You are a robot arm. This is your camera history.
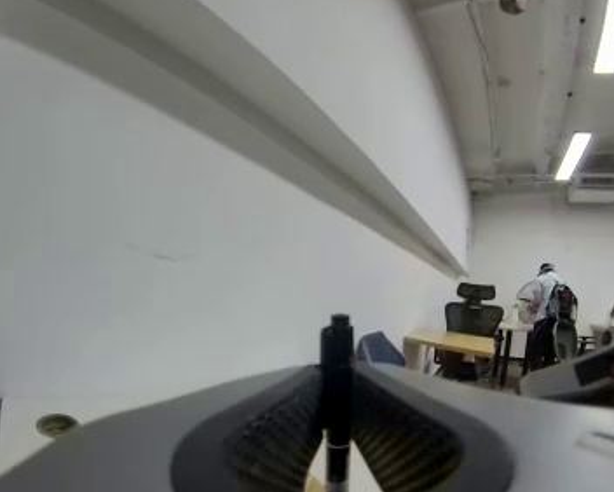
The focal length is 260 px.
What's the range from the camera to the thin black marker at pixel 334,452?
Estimated at 0.11 metres.

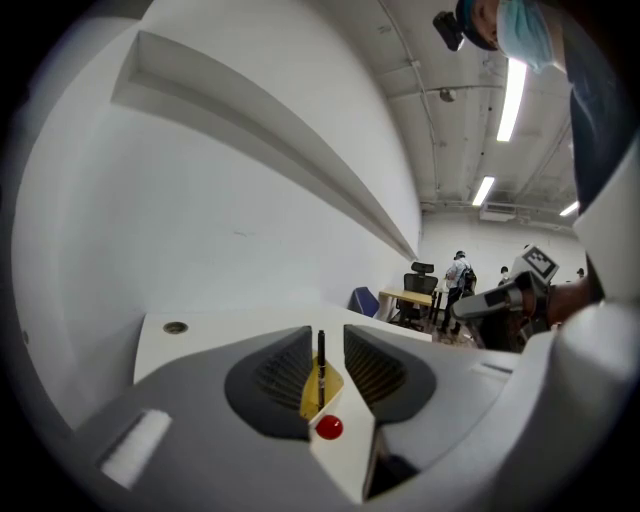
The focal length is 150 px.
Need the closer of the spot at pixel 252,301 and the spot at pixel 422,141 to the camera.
The spot at pixel 252,301 is the nearer one.

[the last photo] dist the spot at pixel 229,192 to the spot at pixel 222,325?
Looks like 0.42 metres.

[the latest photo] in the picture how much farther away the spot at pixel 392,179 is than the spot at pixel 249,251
The spot at pixel 392,179 is farther by 0.79 metres.

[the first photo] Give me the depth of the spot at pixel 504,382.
About 2.56 metres from the camera.

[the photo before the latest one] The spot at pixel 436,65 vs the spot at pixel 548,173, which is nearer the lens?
The spot at pixel 436,65 is nearer the lens.

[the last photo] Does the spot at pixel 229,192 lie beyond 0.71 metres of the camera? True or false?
False

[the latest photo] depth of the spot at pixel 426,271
Looks like 1.94 metres.

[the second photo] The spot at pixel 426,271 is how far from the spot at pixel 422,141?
Looks like 2.11 metres.

